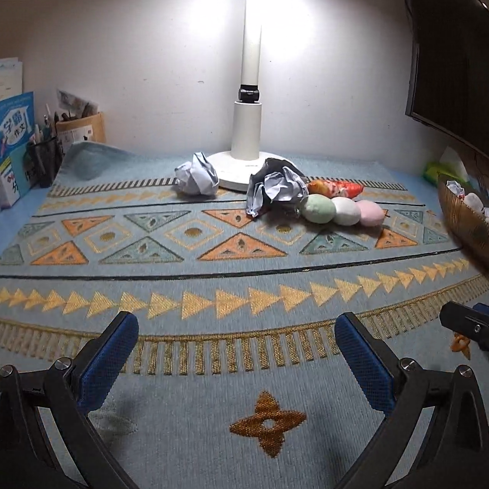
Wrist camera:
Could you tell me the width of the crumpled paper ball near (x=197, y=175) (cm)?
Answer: 5.1 centimetres.
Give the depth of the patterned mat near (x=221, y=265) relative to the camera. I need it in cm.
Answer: 21.0 centimetres.
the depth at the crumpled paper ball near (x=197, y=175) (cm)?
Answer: 27.9 centimetres.
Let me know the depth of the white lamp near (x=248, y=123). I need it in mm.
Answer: 343 millimetres.
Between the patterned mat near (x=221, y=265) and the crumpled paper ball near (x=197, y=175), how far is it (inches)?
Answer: 5.1 inches.
